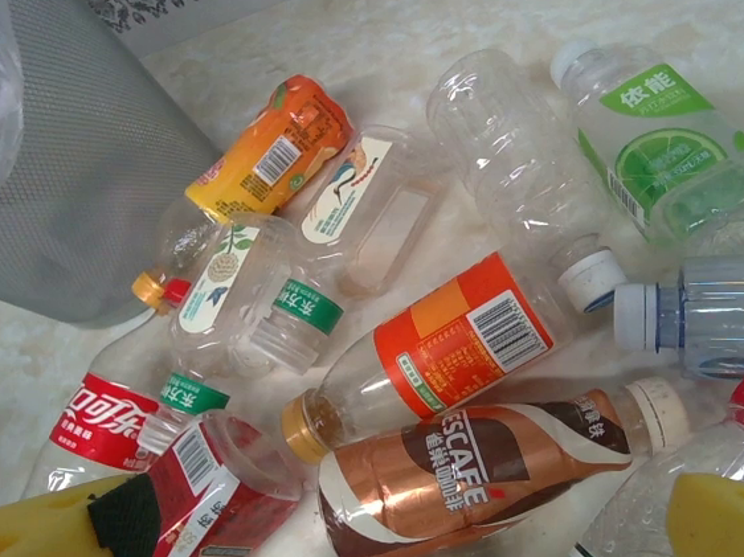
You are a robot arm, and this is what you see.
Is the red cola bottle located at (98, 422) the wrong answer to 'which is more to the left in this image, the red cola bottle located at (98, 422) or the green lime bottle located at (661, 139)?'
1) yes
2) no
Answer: 2
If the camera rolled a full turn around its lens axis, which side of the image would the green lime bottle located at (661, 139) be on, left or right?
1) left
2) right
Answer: 2
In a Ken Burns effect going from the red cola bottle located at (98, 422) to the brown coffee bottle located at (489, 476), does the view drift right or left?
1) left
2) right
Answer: 2
